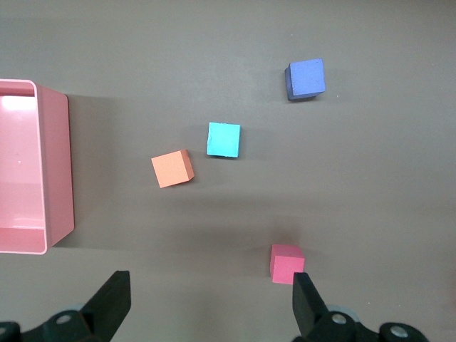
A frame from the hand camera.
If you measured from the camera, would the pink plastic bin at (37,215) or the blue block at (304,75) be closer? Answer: The blue block is closest.
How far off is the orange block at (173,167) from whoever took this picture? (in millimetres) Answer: Around 527 millimetres.
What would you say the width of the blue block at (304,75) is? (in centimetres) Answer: About 6.5 centimetres, judging by the image.
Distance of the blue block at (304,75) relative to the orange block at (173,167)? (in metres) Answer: The distance is about 0.294 metres.
